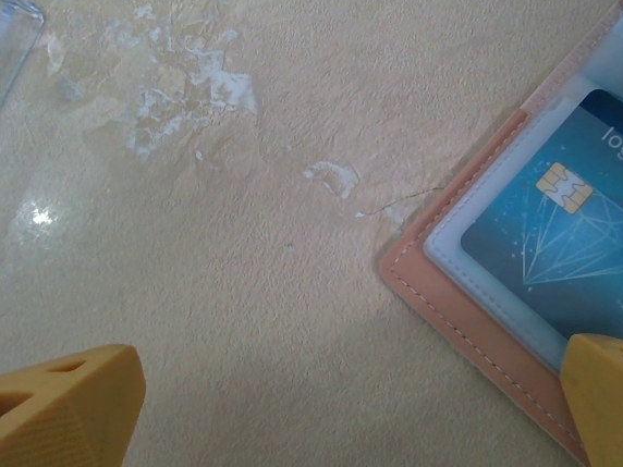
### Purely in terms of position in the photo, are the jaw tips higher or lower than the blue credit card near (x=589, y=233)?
lower

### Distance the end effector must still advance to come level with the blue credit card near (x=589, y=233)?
17 millimetres

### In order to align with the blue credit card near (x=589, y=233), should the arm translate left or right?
right

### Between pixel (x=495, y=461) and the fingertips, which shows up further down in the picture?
pixel (x=495, y=461)

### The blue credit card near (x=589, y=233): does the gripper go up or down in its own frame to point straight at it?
up

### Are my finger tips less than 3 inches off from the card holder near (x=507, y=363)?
yes

